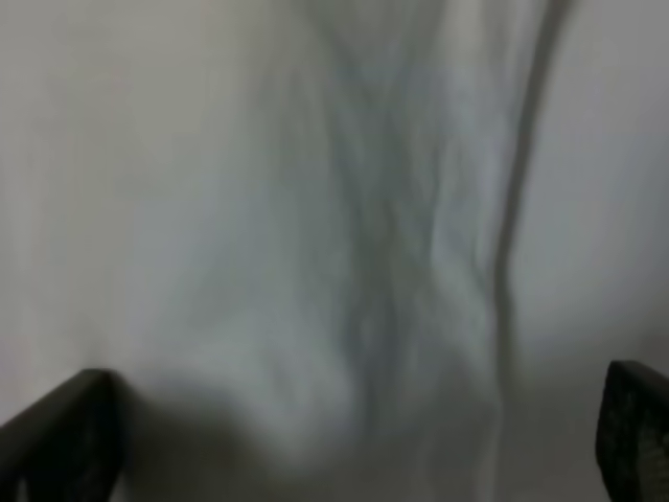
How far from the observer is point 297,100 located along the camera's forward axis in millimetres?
118

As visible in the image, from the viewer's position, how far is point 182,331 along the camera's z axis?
0.407 ft

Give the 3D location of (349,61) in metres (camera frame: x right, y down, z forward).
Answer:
(0.003, -0.038, 0.124)

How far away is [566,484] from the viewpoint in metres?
0.145

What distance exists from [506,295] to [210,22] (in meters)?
0.083

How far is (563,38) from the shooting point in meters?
0.128

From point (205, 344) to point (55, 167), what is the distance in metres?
0.044

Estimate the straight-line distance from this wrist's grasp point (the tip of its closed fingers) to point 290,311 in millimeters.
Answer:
24

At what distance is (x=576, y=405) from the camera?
0.146 m

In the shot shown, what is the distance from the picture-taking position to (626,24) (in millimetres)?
128

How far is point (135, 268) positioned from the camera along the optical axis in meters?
0.121

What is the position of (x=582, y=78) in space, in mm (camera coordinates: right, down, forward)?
(51, -36, 130)

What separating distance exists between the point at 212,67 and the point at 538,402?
0.100 metres

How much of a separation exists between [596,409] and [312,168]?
0.088m

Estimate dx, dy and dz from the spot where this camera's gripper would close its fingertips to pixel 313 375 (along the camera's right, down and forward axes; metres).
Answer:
(-0.009, -0.006, 0.008)

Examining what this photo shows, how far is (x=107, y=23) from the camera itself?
0.375 feet

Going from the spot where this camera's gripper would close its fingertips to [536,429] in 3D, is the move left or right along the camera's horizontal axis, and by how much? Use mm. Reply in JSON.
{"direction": "right", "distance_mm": 41}

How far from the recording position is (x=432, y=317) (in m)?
0.133

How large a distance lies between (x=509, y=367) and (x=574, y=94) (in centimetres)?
6.0

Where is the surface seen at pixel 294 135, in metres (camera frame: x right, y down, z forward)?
(-0.007, -0.023, 0.120)

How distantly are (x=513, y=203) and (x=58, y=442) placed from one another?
0.098 metres
